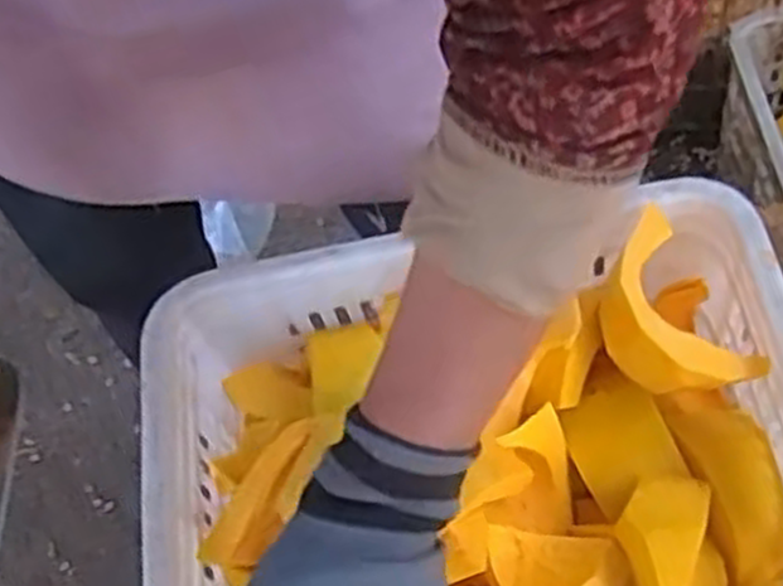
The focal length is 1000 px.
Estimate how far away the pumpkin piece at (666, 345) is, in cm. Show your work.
Endpoints: (645, 206), (763, 375)
True size ≈ 11.6 cm
Apparent size = √((763 − 645)² + (375 − 206)²) = 206 px
Distance from the camera = focal length × true size / apparent size = 1000 × 11.6 / 206 = 56.3 cm
